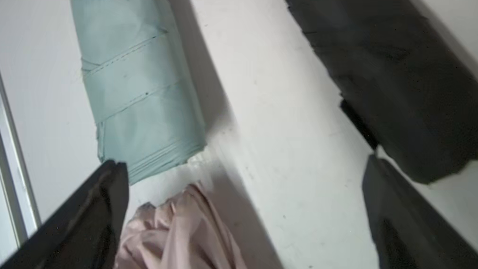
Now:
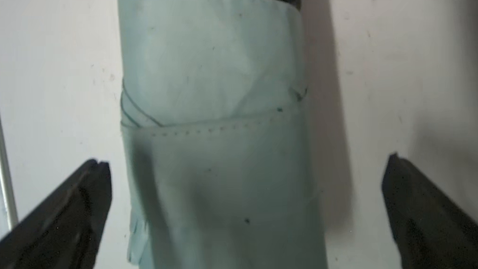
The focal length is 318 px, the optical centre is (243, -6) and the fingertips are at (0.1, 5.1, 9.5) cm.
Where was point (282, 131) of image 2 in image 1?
[157, 47]
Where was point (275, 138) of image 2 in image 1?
[154, 50]
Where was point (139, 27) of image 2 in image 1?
[84, 22]
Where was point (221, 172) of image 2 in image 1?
[131, 74]
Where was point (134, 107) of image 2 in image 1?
[87, 63]
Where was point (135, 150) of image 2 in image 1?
[90, 84]
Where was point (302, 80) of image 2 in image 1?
[166, 24]
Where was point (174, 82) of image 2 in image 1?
[103, 42]
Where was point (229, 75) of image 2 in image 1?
[127, 28]
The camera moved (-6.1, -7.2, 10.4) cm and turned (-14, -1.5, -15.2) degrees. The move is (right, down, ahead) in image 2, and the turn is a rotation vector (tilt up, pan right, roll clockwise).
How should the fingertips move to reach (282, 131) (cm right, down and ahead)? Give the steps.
Same point in image 1: (157, 47)
Lens distortion: small
Without the rotation = (157, 47) rotated by (14, 1.5, 15.2) degrees = (165, -54)
Disparity in y = -54 − 131 = -185 px
Pixels from centre = -54 − (-6) = -48 px
Depth = (focal length × move down − pixels from centre × move ahead) ÷ disparity = (318 × (-7.2) − (-48) × 10.4) ÷ (-185) = (-2289.6 − (-499.2)) ÷ (-185) = -1790.4 ÷ (-185) = 9.7 cm
Right of the camera ≈ 1.2 cm
Down from the camera ≈ 3.9 cm
From the fingertips = (right, down, depth) − fingertips = (1.2, 3.9, 9.7) − (0.1, 5.1, 9.5) = (1.1, -1.2, 0.2) cm
Between the fingers? maybe
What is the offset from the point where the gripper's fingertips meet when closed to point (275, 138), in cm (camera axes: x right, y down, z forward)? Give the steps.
Same point in image 1: (154, 50)
Lens distortion: small
Without the rotation = (154, 50) rotated by (14, 1.5, 15.2) degrees = (162, -51)
Disparity in y = -51 − 138 = -189 px
Pixels from centre = -51 − (-6) = -45 px
Depth = (focal length × move down − pixels from centre × move ahead) ÷ disparity = (318 × (-7.2) − (-45) × 10.4) ÷ (-189) = (-2289.6 − (-468)) ÷ (-189) = -1821.6 ÷ (-189) = 9.6 cm
Right of the camera ≈ 1.0 cm
Down from the camera ≈ 4.1 cm
From the fingertips = (right, down, depth) − fingertips = (1.0, 4.1, 9.6) − (0.1, 5.1, 9.5) = (0.9, -1.0, 0.1) cm
Between the fingers? maybe
